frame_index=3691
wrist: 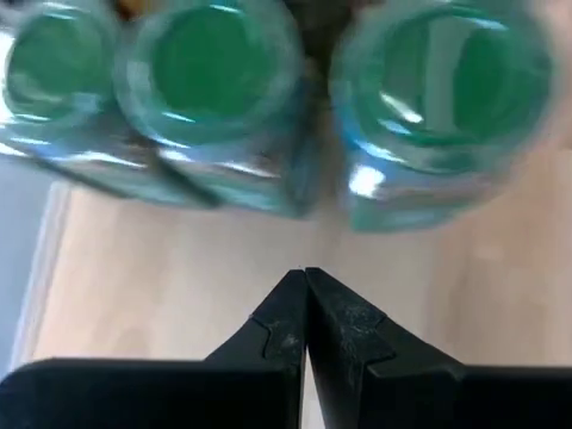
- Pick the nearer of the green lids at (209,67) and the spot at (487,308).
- the green lids at (209,67)
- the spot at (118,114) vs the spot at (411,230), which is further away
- the spot at (411,230)
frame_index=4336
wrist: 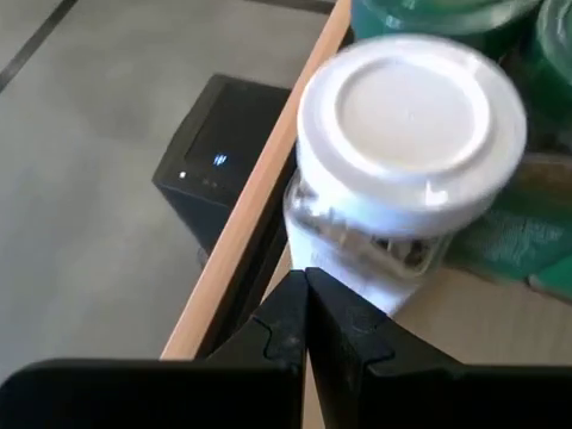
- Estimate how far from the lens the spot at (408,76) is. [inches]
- 3.2 inches
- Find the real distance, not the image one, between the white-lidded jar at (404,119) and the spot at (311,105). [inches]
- 0.7 inches
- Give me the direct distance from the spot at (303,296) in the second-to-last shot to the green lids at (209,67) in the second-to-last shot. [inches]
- 2.2 inches
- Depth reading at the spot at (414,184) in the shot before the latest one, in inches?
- 3.6 inches
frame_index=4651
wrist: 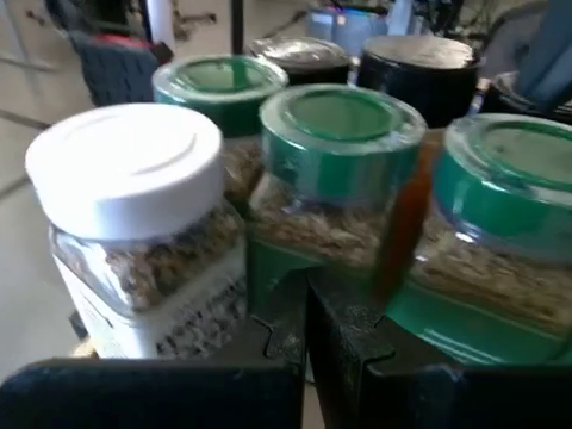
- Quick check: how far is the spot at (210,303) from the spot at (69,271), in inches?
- 1.5 inches
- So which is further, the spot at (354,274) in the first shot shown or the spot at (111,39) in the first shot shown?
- the spot at (354,274) in the first shot shown
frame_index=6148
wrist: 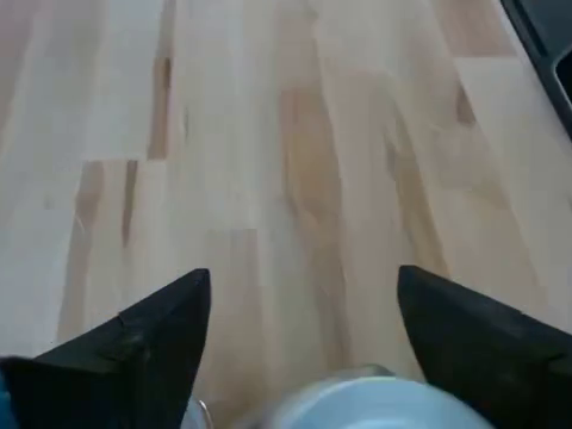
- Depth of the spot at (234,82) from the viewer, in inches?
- 8.9 inches
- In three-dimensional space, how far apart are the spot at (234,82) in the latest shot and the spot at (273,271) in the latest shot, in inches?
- 4.6 inches
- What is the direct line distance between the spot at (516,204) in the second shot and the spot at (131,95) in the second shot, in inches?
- 57.5 inches
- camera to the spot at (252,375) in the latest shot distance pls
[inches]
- 6.2 inches
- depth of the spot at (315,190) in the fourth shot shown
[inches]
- 7.9 inches
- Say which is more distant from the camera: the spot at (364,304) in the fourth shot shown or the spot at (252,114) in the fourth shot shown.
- the spot at (252,114) in the fourth shot shown
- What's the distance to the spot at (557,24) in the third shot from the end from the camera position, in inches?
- 3.3 inches
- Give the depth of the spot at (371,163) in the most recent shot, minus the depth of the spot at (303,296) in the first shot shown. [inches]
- 5.0 inches
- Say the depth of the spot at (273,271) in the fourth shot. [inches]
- 7.0 inches
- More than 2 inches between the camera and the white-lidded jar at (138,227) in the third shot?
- yes
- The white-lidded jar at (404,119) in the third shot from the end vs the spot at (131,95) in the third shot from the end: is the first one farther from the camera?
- no
